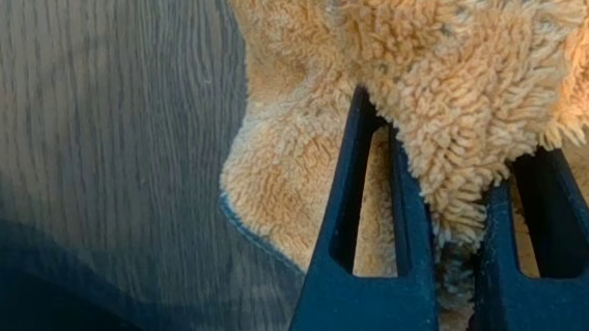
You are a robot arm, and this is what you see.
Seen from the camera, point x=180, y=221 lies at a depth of 50.5 centimeters.
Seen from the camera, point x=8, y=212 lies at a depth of 52.5 centimeters.
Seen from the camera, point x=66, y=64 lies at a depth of 45.2 centimeters.
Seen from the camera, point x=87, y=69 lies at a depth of 45.1 centimeters.
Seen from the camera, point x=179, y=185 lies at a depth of 48.9 centimeters.
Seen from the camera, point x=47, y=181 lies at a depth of 50.4 centimeters.
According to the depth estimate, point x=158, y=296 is 54.6 centimeters from the camera.
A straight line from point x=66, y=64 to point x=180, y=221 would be 13.5 centimeters long.
